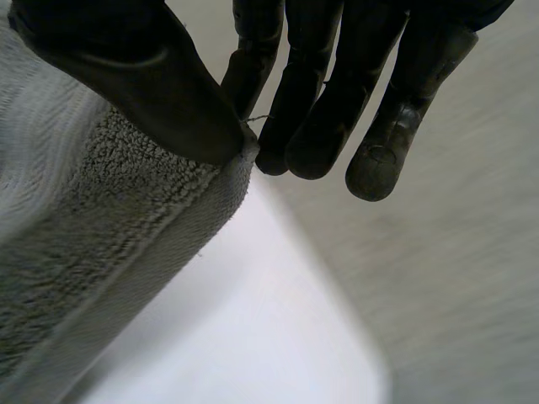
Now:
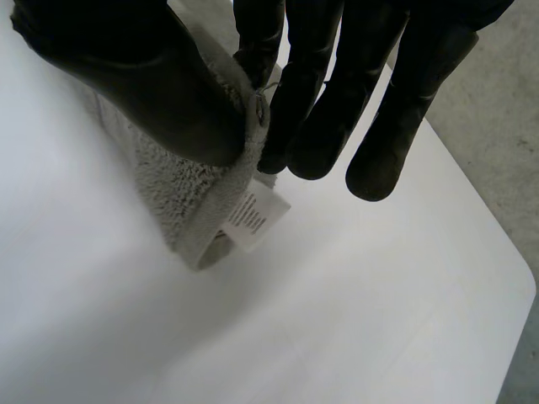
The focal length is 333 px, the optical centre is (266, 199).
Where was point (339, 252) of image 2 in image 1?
out of view
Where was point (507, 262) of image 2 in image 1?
[347, 373]
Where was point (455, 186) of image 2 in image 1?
[296, 296]
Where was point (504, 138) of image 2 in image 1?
[338, 245]
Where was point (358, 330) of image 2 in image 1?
out of view
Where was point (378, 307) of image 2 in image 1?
out of view
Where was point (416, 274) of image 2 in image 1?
out of view
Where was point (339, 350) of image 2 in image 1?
out of view
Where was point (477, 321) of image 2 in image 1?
out of view
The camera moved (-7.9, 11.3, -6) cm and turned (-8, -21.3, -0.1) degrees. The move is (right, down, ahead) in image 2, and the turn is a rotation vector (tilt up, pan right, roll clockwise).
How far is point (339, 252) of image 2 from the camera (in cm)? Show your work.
In image 1: out of view, so can't triangulate
Estimated depth ≈ 35.8 cm
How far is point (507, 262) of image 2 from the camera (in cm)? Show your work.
In image 1: (347, 373)
Lens distortion: small
Corrected for the turn = (347, 373) rotated by (8, 21.3, 0.1) degrees = (487, 342)
Parallax in y = 342 - 262 = 80 px
Pixels from centre = 342 - 199 = 143 px
Depth = (focal length × move down - pixels from centre × move ahead) / parallax = (333 × 11.3 - 143 × (-6)) / 80 = (3762.9 - (-858)) / 80 = 4620.9 / 80 = 57.8 cm
